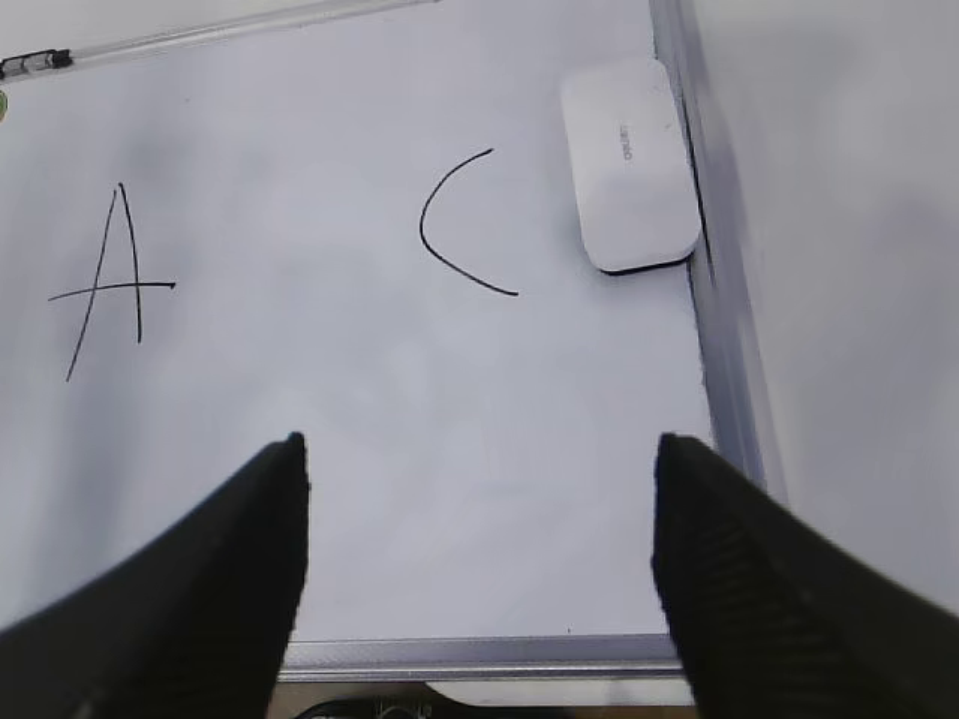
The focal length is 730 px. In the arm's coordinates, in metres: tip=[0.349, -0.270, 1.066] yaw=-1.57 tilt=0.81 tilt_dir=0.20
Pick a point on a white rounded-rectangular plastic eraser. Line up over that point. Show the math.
White rounded-rectangular plastic eraser: at (637, 202)
Going straight down, the gripper lands at: (576, 568)
Offset right in the image ≈ 0.045 m
Offset up in the image ≈ 0.182 m
Image right, in the arm's axes = (cos(yaw), sin(yaw)) = (cos(-1.57), sin(-1.57)) = (0.001, -1.000)
Image up, in the arm's axes = (-sin(yaw), cos(yaw)) = (1.000, 0.001)
Move = offset right × image right + offset up × image up = 0.045 × (0.001, -1.000) + 0.182 × (1.000, 0.001) = (0.182, -0.045) m
New position = tip + move = (0.349, -0.270) + (0.182, -0.045) = (0.531, -0.315) m
Length of the move = √(0.182² + (-0.045)²) = 0.187 m
Lined up before the move (within 0.02 m)? 0.187 ≥ 0.02, so no
